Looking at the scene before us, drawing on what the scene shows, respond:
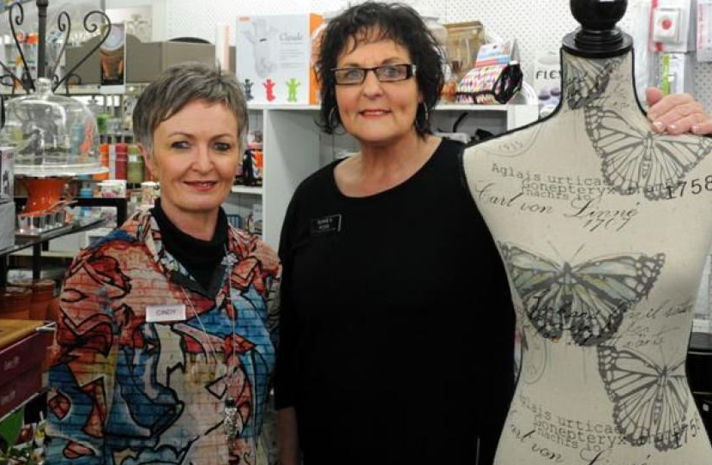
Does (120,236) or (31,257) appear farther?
(31,257)

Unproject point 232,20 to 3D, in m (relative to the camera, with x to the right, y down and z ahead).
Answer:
(-0.81, -1.38, 5.41)

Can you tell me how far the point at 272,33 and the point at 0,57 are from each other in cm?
212

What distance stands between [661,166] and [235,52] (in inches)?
139

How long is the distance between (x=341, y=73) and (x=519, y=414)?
877mm

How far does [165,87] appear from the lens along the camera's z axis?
1.61 m

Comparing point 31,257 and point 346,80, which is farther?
point 31,257

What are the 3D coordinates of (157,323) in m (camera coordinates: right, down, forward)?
(-0.37, 0.17, 1.55)

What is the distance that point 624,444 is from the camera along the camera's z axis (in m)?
1.40

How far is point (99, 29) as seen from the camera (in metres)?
5.13

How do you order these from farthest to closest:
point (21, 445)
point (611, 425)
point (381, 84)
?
1. point (21, 445)
2. point (381, 84)
3. point (611, 425)

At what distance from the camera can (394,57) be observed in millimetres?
1919

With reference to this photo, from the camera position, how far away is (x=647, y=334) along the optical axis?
1404 mm

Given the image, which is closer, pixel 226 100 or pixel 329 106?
pixel 226 100

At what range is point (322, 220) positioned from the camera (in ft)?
6.38

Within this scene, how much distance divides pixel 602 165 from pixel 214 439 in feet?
2.85

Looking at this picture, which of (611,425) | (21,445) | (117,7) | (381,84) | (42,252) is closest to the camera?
(611,425)

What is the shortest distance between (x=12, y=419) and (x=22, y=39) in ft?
12.6

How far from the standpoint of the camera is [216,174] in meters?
1.61

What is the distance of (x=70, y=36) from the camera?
5428 millimetres

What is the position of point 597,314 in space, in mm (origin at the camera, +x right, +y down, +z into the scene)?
(407, 138, 1413)

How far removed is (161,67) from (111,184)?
163 cm

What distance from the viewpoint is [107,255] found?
5.11 ft
